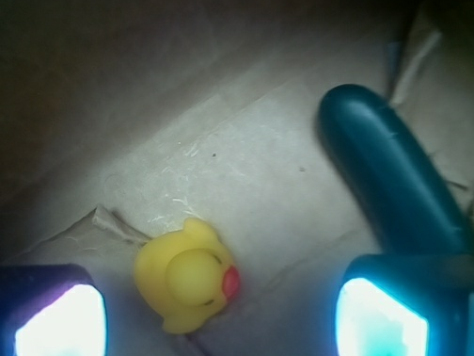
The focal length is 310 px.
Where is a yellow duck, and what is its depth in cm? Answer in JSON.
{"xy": [188, 275], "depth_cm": 9.9}
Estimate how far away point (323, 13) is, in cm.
11.8
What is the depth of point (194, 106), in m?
0.121
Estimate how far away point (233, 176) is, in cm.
12.0
